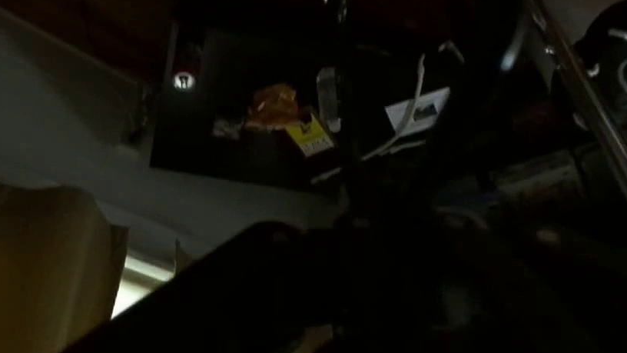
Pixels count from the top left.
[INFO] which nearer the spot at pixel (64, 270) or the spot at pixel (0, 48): The spot at pixel (64, 270)
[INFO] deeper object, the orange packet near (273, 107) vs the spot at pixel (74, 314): The orange packet near (273, 107)
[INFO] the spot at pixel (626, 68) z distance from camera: 1.62m
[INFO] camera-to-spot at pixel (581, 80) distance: 0.62m
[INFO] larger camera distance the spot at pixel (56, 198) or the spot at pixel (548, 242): The spot at pixel (56, 198)
